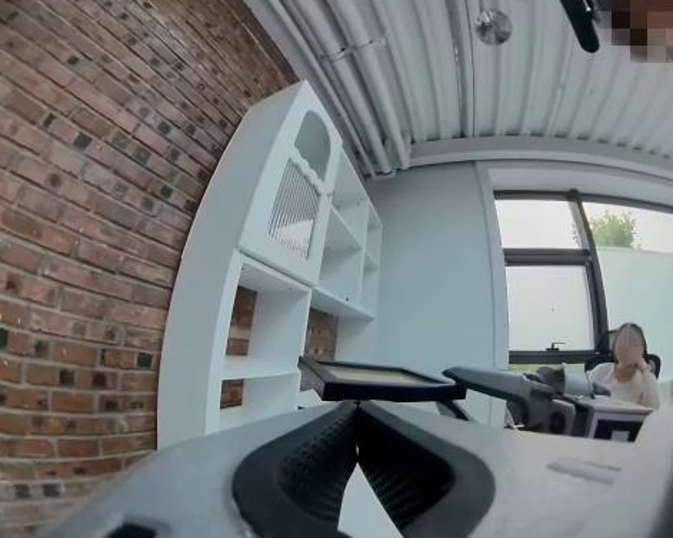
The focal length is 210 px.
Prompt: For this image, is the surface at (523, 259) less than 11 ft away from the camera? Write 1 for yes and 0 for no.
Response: 1

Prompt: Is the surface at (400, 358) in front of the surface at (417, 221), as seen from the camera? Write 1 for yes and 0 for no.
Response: 1

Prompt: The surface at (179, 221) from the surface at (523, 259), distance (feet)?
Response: The estimated distance from the surface at (523, 259) to the surface at (179, 221) is 7 ft.

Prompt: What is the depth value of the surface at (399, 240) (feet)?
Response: The distance between the camera and the surface at (399, 240) comes out to 5 ft.

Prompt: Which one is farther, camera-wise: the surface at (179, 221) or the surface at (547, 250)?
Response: Of the two, the surface at (179, 221) and the surface at (547, 250), the farther is the surface at (547, 250).

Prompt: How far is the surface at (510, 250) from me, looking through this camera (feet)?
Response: The camera sees the surface at (510, 250) at a depth of 5 ft.

